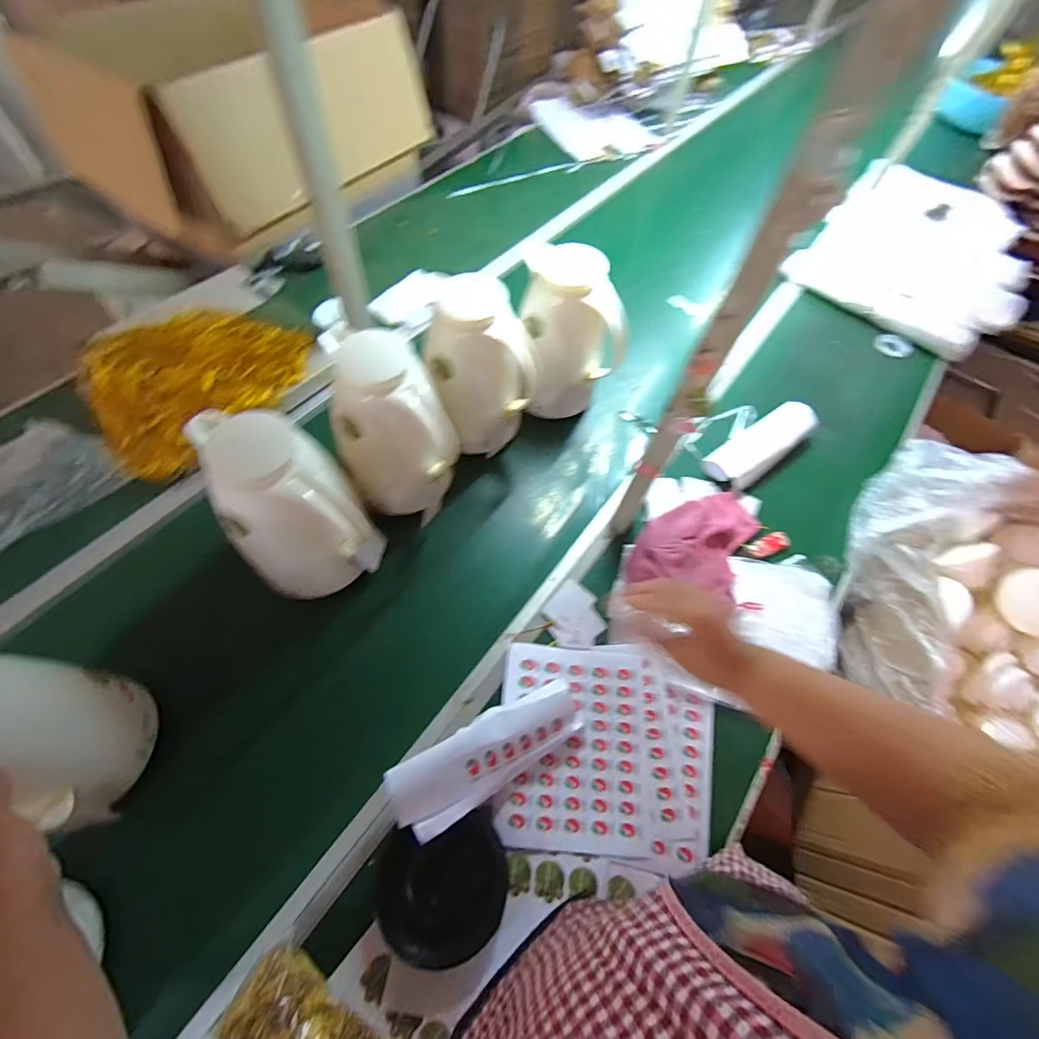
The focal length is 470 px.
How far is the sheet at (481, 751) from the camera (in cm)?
54.6
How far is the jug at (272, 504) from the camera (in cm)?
57.4
